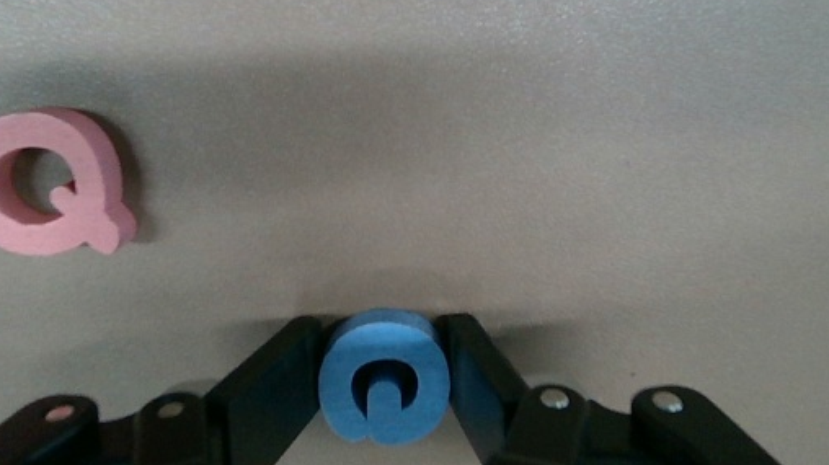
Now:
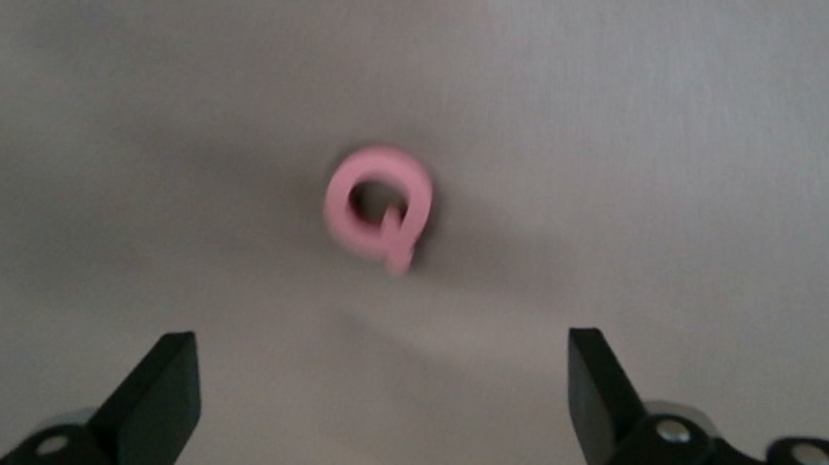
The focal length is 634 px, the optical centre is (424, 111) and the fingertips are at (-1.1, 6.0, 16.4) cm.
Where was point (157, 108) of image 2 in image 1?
out of view
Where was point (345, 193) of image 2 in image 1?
out of view
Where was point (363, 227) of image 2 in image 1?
[30, 213]
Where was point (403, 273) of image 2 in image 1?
[122, 244]
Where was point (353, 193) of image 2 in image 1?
[2, 179]
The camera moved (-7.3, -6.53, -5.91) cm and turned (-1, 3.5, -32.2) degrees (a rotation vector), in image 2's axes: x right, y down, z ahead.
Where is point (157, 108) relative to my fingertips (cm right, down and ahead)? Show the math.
Match in image 1: out of view, so can't triangulate
Estimated depth ≈ 19.5 cm
Right of the camera = (x − centre x) × depth / focal length = (157 − 424) × 19.5 / 634 = -8.2 cm
Down from the camera = (y − centre y) × depth / focal length = (108 − 111) × 19.5 / 634 = -0.1 cm
Offset = (right, down, depth) − fingertips = (-8.2, -0.1, 19.5) − (-1.1, 6.0, 16.4) = (-7.1, -6.1, 3.1) cm
Between the fingers? no
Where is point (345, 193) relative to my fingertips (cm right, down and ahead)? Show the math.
Match in image 1: out of view, so can't triangulate
Estimated depth ≈ 19.1 cm
Right of the camera = (x − centre x) × depth / focal length = (345 − 424) × 19.1 / 634 = -2.4 cm
Down from the camera = (y − centre y) × depth / focal length = (193 − 111) × 19.1 / 634 = 2.5 cm
Offset = (right, down, depth) − fingertips = (-2.4, 2.5, 19.1) − (-1.1, 6.0, 16.4) = (-1.3, -3.5, 2.7) cm
Between the fingers? no
